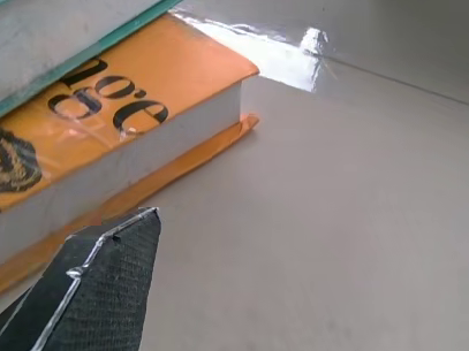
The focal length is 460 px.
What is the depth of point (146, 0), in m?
0.19
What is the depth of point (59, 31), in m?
0.15
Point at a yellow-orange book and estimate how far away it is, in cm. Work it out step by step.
Location: (122, 117)
Edge pixels: (34, 99), (96, 208)
Apparent span = sqrt((96 - 34)^2 + (208 - 99)^2) = 125 px
Actual span: about 4.3 cm
Depth = focal length * actual span / apparent span = 460 * 4.3 / 125 = 15.8 cm
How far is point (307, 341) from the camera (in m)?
0.13
